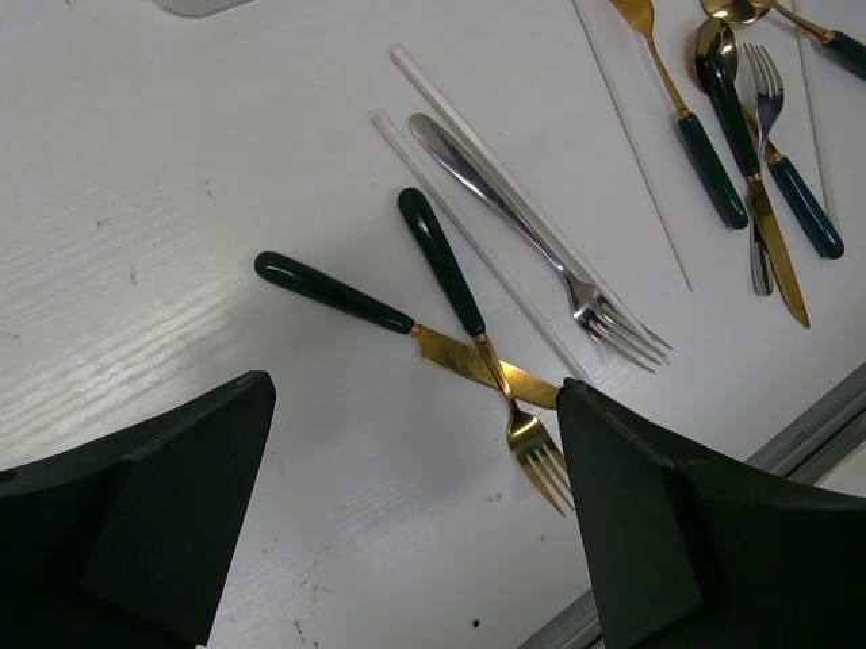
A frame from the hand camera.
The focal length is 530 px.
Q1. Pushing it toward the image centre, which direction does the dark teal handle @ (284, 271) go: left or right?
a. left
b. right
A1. b

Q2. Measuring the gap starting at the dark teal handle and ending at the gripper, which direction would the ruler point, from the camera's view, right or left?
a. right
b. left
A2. a

